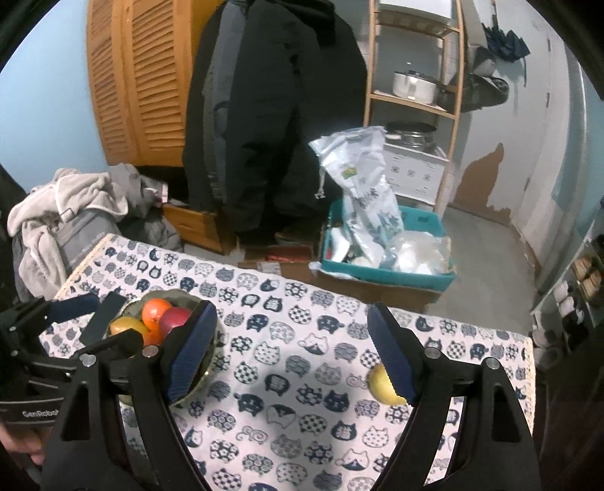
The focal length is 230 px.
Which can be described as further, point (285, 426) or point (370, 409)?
point (370, 409)

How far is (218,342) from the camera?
1.177 feet

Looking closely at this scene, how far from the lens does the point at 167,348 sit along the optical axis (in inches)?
2.90

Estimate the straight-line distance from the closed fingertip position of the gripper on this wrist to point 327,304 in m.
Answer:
0.292

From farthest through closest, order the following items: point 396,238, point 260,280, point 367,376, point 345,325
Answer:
point 396,238 → point 260,280 → point 345,325 → point 367,376

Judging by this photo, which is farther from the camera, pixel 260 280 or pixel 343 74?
pixel 343 74

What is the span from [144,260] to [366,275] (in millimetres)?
547

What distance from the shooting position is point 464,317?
75.1 cm

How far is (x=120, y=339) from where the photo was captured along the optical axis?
10.6cm

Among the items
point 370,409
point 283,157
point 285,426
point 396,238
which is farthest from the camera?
point 283,157

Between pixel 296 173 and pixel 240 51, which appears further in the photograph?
pixel 296 173

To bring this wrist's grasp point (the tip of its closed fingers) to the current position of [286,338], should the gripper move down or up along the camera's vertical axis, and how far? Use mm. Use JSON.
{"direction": "down", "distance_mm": 115}

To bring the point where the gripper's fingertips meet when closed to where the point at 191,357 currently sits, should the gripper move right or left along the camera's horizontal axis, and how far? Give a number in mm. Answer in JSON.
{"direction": "left", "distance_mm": 42}

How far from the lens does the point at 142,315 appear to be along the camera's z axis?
353mm

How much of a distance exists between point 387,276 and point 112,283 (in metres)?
0.677

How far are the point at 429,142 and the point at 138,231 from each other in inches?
46.28

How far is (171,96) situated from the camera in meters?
0.585

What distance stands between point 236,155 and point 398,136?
1.777 feet

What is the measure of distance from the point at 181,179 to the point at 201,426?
102.6 centimetres

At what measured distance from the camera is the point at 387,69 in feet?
2.212

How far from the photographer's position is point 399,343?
7.8 cm

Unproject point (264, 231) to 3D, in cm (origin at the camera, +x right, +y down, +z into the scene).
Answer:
(-11.0, -5.1, 92.9)

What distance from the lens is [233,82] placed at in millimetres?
451

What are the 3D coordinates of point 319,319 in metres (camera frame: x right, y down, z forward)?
(0.049, 0.131, 0.391)

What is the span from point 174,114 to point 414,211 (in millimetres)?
855

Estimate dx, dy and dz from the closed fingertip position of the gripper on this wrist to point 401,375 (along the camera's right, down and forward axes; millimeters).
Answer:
(40, 13, -59)

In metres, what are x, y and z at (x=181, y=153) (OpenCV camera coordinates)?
(-0.397, -0.326, 0.726)
